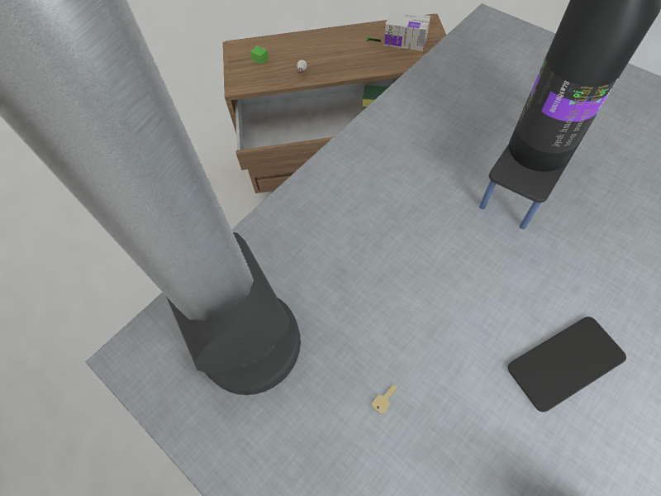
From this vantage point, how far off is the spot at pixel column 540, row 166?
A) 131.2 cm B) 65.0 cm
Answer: B
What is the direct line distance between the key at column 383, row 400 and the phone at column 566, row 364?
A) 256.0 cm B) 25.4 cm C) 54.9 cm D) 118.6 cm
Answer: B
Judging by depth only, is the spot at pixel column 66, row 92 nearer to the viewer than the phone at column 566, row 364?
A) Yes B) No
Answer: A
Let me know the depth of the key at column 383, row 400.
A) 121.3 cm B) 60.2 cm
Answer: B
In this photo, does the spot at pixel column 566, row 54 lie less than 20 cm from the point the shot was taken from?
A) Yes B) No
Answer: B
